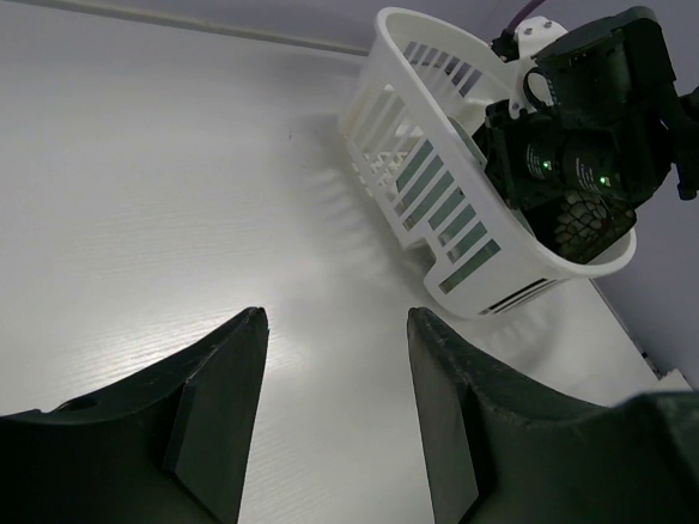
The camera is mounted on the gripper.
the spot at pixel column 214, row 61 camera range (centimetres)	61.0
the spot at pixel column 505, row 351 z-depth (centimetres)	57.5
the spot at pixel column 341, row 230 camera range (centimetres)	55.4
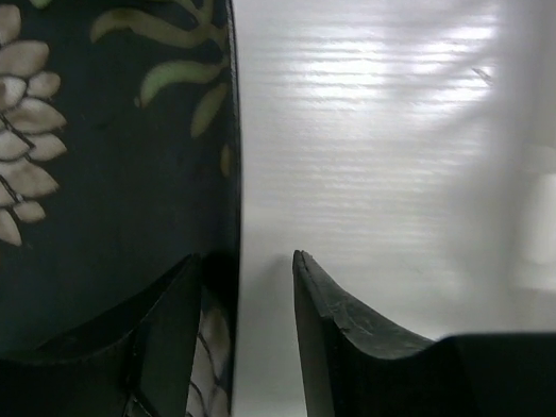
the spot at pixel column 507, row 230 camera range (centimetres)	15.8
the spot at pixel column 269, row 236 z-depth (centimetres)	16.1
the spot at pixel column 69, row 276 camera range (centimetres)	15.7
